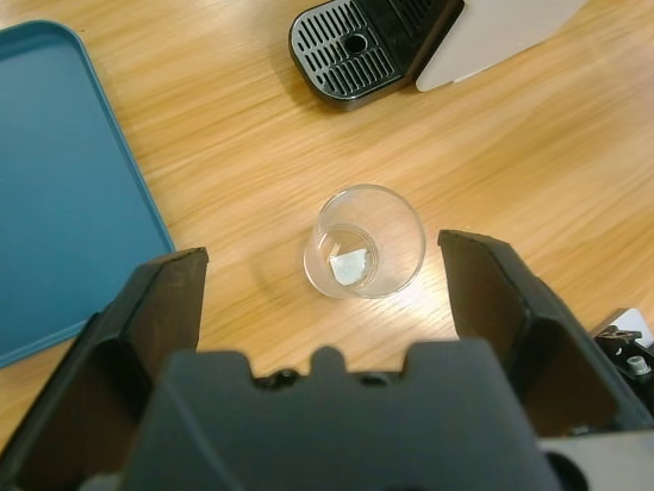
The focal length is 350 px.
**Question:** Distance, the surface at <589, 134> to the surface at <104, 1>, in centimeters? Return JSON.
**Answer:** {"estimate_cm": 46.4}

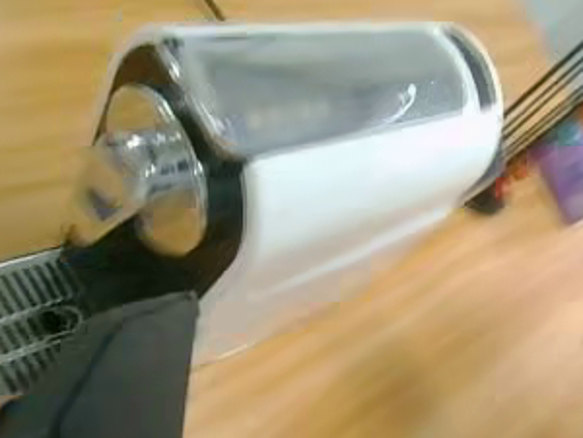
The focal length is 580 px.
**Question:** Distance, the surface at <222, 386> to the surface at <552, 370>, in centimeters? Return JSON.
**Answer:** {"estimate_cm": 39.3}

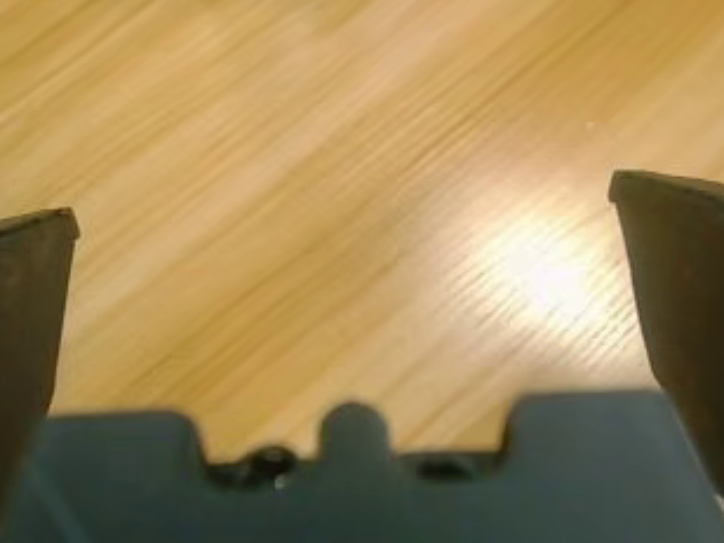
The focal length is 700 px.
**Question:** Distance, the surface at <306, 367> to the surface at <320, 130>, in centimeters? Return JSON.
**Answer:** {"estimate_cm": 10.0}

